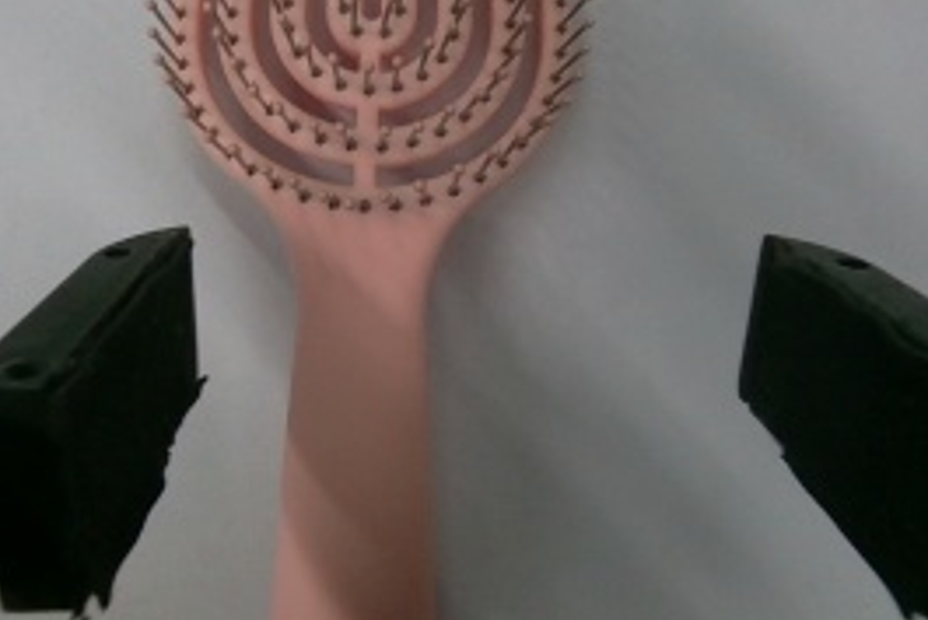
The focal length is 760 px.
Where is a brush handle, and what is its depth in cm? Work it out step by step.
Pixel: (355, 541)
Edges: (290, 432), (430, 433)
Size in the image = sqrt((430 - 290)**2 + (433 - 432)**2) = 140 px
Actual size ~ 2.2 cm
Depth = focal length * actual size / size in the image = 760 * 2.2 / 140 = 11.9 cm
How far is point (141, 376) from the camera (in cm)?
7.9
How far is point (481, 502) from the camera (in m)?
0.14
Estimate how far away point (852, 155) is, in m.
0.14
